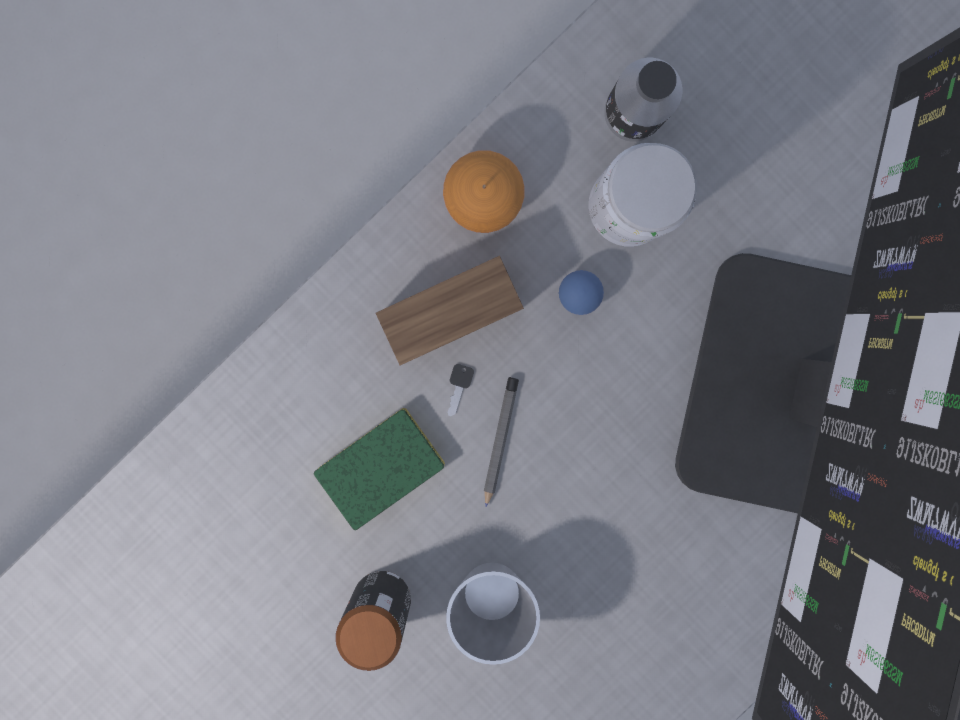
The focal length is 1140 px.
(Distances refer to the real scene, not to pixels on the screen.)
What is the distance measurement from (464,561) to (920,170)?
513 millimetres

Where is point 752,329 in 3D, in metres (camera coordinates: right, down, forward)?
(0.245, -0.027, 1.026)

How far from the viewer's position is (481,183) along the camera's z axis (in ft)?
3.17

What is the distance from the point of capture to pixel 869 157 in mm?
1031

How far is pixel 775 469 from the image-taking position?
40.57 inches

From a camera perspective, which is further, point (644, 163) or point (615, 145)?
point (615, 145)

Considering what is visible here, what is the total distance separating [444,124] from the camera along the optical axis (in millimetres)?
1786

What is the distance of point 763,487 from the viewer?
1031 mm

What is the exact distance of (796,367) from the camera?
3.371 feet

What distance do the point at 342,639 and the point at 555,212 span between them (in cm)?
41.6

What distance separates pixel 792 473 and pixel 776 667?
20.6 centimetres

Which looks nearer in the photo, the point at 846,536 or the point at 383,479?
the point at 846,536

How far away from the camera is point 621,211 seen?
888 millimetres

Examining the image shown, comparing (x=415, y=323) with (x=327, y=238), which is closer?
(x=415, y=323)

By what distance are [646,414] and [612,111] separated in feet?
0.89

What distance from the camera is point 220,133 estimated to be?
1.79 meters

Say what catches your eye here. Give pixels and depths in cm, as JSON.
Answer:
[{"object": "key", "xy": [459, 384], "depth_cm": 103.5}, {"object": "can", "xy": [374, 621], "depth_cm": 91.0}]

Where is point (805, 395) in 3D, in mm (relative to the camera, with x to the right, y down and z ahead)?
(283, 31, 994)
